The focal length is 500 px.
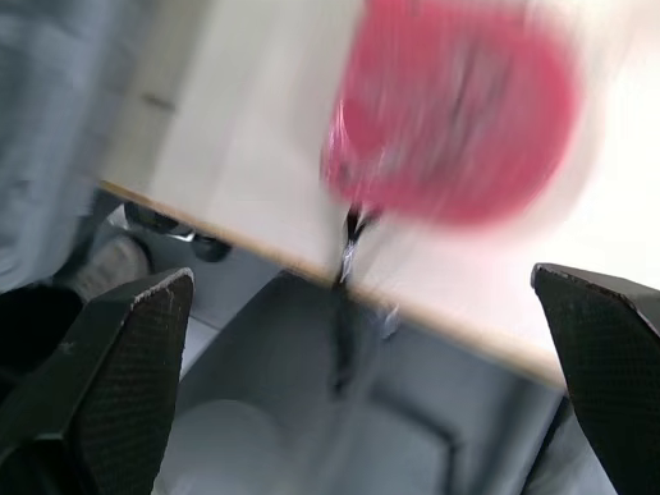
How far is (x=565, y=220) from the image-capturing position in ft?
0.445

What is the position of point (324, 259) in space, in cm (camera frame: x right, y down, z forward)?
(-0.2, 0.3, 15.0)

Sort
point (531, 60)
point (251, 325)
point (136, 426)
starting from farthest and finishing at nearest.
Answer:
point (251, 325)
point (531, 60)
point (136, 426)

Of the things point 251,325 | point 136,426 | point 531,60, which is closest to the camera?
point 136,426

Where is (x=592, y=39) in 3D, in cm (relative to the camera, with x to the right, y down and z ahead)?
(6.9, -5.5, 13.1)

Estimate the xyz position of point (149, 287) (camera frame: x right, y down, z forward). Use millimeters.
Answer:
(-30, 7, 84)

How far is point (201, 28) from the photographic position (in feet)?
0.490

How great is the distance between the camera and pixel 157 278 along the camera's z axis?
93 millimetres

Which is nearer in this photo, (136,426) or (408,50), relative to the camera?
(136,426)

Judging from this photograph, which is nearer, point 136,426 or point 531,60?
point 136,426

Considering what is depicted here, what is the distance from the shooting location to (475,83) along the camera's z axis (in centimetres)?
13.5

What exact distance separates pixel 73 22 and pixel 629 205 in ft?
0.545

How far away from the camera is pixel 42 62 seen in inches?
5.92

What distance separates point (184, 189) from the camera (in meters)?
0.155

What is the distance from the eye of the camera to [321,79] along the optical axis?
0.477 ft

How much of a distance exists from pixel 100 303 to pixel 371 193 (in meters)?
0.083

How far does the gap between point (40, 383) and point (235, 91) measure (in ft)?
0.358

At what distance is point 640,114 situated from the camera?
13.0 cm

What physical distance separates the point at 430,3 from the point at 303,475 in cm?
20.0

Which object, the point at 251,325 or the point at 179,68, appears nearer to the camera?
the point at 179,68

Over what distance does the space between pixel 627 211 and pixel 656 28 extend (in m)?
0.047

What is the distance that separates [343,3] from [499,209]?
2.89 inches

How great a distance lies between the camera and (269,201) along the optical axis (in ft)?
0.497
